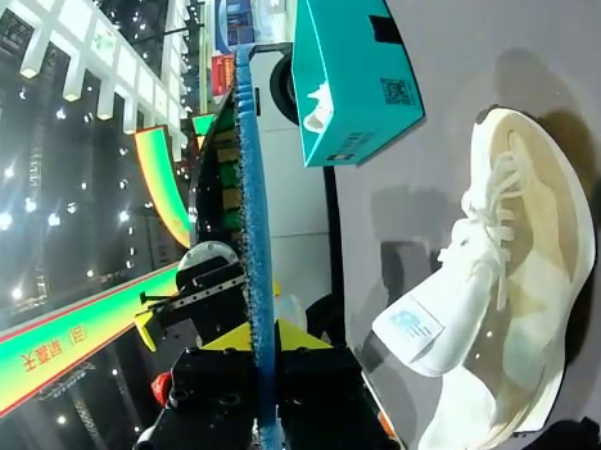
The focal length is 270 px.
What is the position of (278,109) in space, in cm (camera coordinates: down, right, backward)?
(-117.5, -20.7, -259.5)

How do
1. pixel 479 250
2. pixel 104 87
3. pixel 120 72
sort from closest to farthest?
pixel 479 250 → pixel 104 87 → pixel 120 72

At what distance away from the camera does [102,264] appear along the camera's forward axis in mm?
5135

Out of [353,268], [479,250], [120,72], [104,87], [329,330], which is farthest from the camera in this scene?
[120,72]

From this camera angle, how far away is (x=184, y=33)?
6431 millimetres

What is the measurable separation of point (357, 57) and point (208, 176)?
257.2 centimetres

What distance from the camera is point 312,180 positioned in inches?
103.36

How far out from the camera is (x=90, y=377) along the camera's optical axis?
4.078 metres

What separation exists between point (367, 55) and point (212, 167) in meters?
2.613

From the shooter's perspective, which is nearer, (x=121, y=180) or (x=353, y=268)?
(x=353, y=268)

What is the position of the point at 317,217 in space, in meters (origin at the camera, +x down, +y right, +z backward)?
(-0.075, 0.167, -2.622)

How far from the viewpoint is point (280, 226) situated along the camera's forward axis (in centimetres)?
254.0

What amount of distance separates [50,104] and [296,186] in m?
5.706

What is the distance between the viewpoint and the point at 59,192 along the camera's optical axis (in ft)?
13.158

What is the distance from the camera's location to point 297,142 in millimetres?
2611

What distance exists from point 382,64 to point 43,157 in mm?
6237

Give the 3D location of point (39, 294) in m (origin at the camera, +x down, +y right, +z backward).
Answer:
(1.413, -5.036, -3.345)

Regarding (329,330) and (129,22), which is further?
(129,22)

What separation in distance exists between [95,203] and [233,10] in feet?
20.500

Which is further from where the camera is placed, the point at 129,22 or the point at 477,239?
the point at 129,22

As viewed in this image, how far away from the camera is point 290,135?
2601 millimetres

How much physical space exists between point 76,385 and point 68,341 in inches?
42.92

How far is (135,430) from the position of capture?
4847mm
